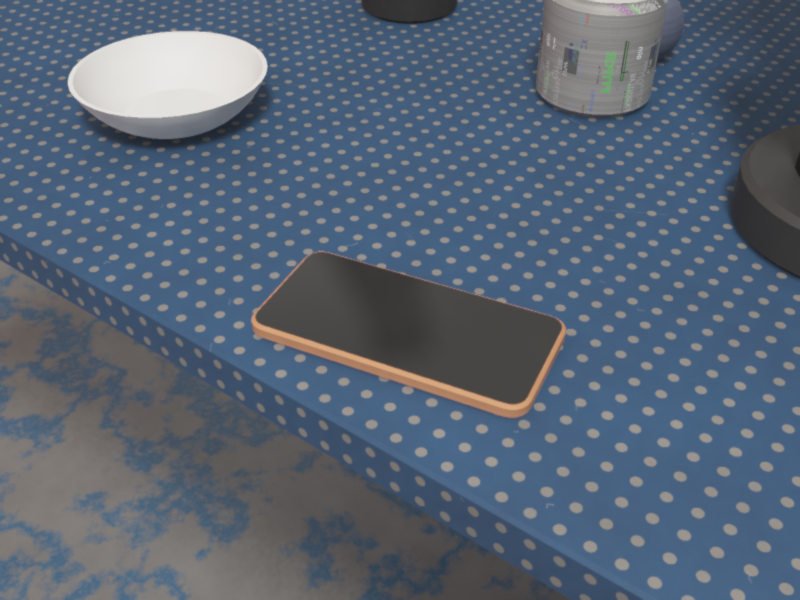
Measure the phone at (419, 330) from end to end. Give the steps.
Actual span ≈ 15.0 cm
Endpoints: (280, 285), (547, 372)
Span in the image = √((547 − 280)² + (372 − 285)²) = 281 px
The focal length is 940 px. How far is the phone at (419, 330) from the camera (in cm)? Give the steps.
Distance = focal length × actual span / span in the image = 940 × 15.0 / 281 = 50.2 cm
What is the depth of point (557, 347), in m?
0.464
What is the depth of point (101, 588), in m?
1.226
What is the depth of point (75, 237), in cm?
54.8
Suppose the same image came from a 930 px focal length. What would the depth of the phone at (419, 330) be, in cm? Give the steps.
Distance = focal length × actual span / span in the image = 930 × 15.0 / 281 = 49.6 cm
